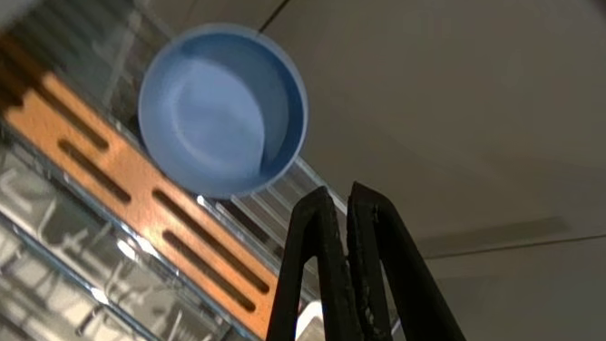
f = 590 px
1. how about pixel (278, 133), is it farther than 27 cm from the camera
yep
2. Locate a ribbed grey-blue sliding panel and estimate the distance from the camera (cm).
not visible
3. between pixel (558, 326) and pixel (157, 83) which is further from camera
pixel (157, 83)
